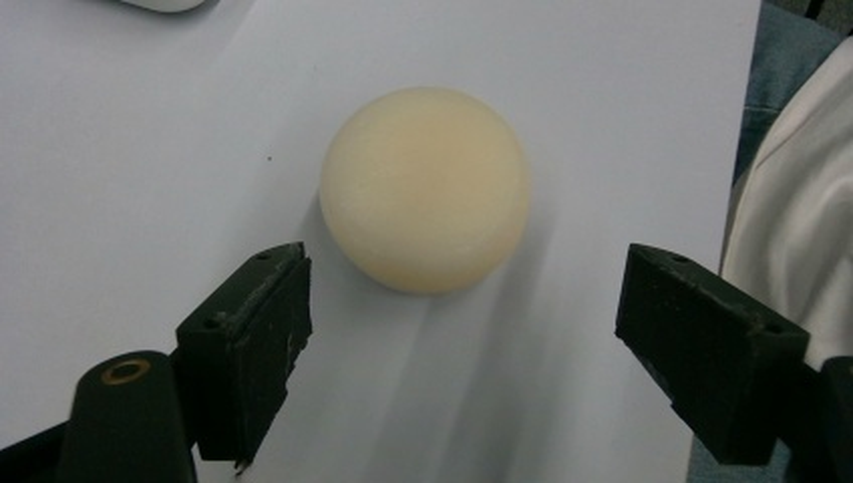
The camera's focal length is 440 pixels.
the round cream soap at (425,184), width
Approximately 62 millimetres

